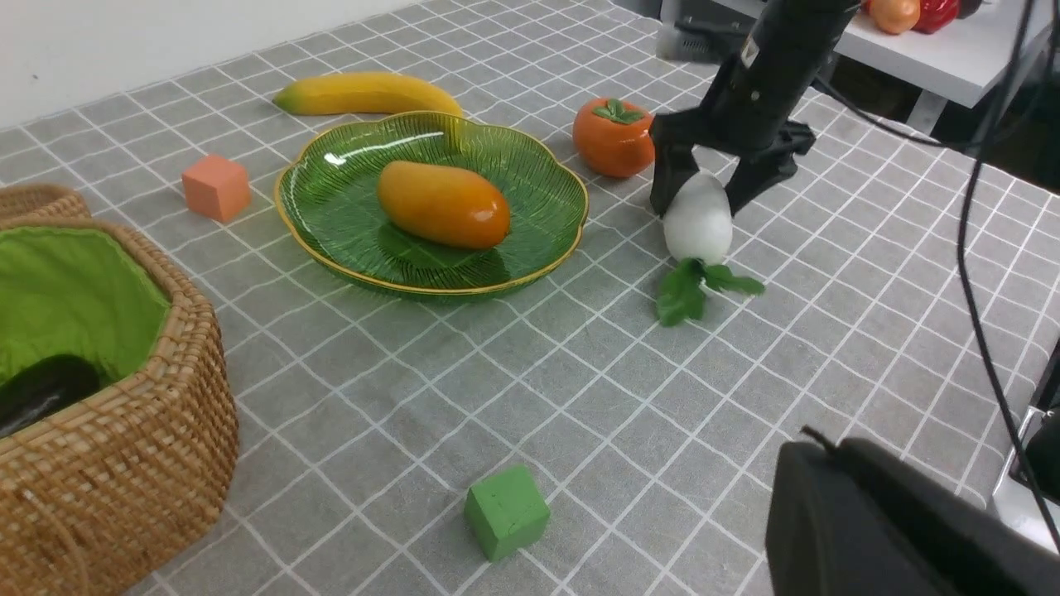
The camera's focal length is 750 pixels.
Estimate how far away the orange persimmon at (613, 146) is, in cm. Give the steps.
Actual size: about 7.9 cm
Endpoints: (613, 98), (613, 176)
Size in the image = 176 - 98 = 78 px
Distance from the camera = focal length * actual size / size in the image = 750 * 7.9 / 78 = 76.0 cm
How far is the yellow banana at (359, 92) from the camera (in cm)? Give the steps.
Actual size: about 17.8 cm
Endpoints: (278, 92), (449, 94)
Size in the image = sqrt((449 - 278)^2 + (94 - 92)^2) = 171 px
Distance from the camera = focal length * actual size / size in the image = 750 * 17.8 / 171 = 78.1 cm
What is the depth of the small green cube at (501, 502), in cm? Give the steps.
Actual size: about 4.5 cm
Endpoints: (488, 477), (524, 546)
Size in the image = sqrt((524 - 488)^2 + (546 - 477)^2) = 78 px
Distance from the camera = focal length * actual size / size in the image = 750 * 4.5 / 78 = 43.3 cm
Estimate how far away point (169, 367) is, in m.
0.35
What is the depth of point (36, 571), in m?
0.33
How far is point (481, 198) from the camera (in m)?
0.61
